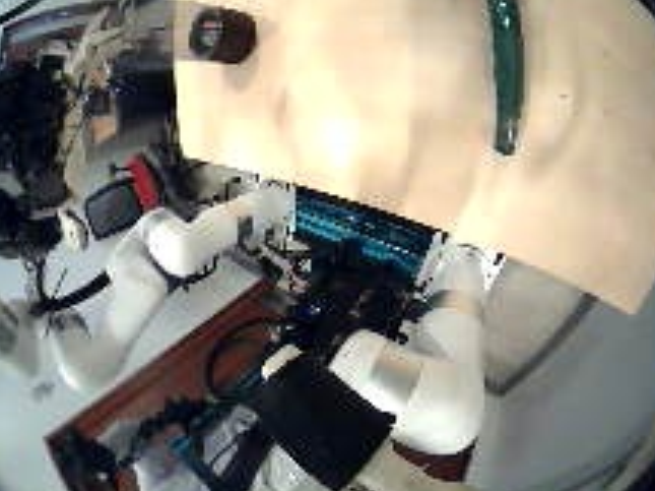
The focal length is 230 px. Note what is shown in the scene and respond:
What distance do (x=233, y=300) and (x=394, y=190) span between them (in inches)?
60.51

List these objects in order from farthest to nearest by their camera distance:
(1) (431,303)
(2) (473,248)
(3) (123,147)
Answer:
(3) (123,147)
(2) (473,248)
(1) (431,303)

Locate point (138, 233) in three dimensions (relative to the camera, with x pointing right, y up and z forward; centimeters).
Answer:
(-37.0, 2.1, 36.4)

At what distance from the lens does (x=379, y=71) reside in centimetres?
29.2

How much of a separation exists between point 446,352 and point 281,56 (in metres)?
0.530

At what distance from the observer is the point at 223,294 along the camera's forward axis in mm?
1618

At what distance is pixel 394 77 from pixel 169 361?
166.5 centimetres

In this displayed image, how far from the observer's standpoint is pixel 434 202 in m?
0.348

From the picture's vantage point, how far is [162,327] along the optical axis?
1.275 meters

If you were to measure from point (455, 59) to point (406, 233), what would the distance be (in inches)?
12.14

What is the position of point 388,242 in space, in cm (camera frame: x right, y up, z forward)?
(12.7, 0.6, 47.6)

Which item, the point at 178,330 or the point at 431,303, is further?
the point at 178,330

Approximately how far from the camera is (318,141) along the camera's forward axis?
0.399 meters

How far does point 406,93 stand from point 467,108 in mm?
90

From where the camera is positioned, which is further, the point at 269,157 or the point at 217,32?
the point at 269,157

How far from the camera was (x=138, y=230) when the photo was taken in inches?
14.41

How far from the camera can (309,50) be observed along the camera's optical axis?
1.046 ft

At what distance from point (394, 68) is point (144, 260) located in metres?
0.523

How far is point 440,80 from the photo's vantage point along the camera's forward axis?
259 mm

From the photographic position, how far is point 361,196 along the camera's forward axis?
16.11 inches

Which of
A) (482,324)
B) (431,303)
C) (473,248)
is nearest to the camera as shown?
(482,324)

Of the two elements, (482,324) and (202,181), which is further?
(202,181)

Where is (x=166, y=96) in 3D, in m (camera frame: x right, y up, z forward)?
(-1.407, 1.330, 1.491)
